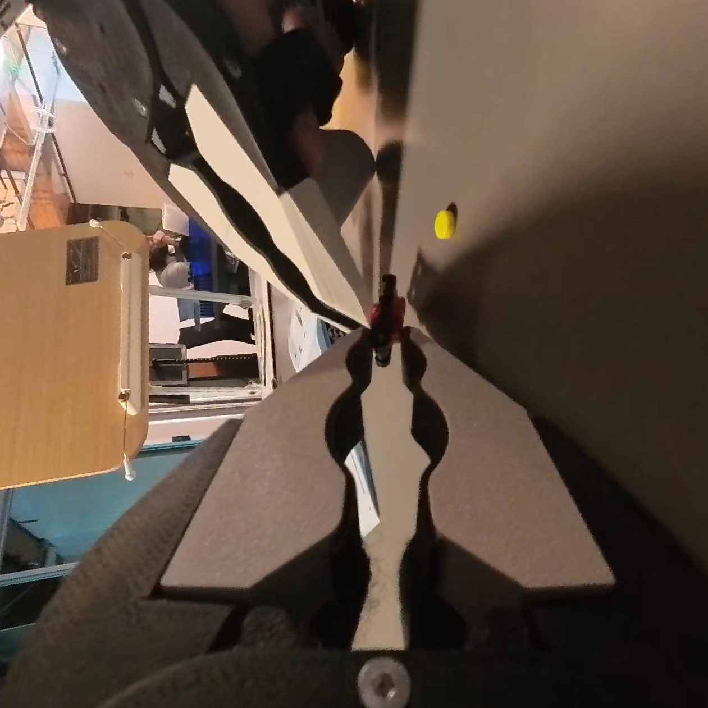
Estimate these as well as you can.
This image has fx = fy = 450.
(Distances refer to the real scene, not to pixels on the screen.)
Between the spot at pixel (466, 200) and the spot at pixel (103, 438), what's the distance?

53.8 cm

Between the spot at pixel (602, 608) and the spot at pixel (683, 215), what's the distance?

5.9 cm

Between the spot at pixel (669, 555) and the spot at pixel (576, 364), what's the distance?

3.8 cm

